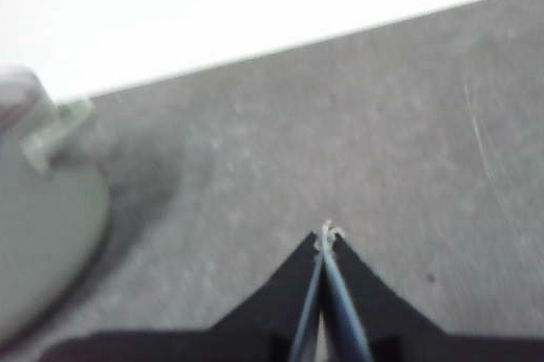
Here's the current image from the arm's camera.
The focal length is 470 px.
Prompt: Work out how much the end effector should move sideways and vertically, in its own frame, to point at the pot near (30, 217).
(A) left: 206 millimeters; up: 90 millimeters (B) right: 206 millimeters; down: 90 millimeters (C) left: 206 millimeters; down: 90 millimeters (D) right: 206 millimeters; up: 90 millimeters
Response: C

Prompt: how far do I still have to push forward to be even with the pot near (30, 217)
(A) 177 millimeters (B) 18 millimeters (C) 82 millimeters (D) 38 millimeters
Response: A

